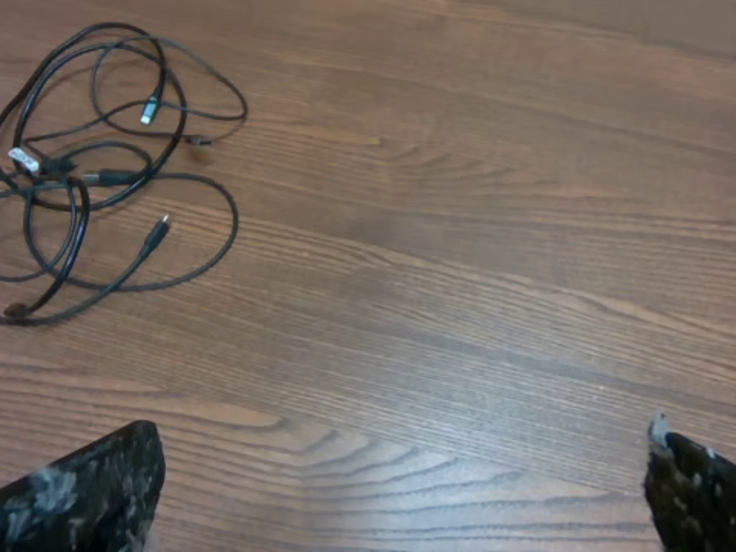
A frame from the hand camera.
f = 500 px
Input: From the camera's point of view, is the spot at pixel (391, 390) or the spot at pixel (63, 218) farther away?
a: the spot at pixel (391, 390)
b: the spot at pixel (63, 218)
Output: b
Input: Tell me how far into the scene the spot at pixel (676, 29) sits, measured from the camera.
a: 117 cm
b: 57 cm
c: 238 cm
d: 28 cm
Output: b
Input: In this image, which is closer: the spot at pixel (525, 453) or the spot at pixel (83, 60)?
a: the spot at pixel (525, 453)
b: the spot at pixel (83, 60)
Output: a
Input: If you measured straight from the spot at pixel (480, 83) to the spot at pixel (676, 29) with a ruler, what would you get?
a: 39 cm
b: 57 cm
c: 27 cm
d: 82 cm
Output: c
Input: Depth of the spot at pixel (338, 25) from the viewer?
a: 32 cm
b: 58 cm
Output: b
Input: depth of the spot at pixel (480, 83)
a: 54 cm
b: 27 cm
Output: a
